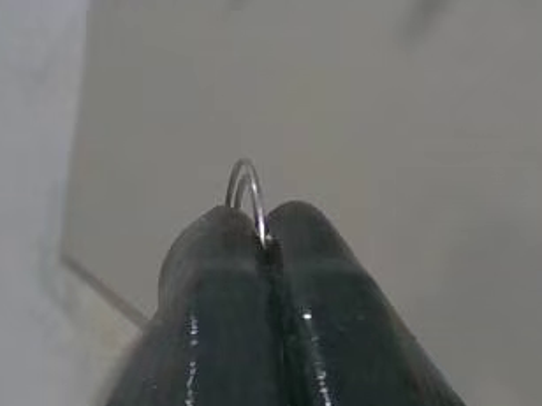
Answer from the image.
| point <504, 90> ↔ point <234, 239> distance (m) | 0.09 |
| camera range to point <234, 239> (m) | 0.09 |
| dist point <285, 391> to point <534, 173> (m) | 0.10 |
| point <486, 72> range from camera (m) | 0.16 |
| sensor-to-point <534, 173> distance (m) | 0.15 |
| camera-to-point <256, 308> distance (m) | 0.07 |
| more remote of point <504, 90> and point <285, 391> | point <504, 90> |
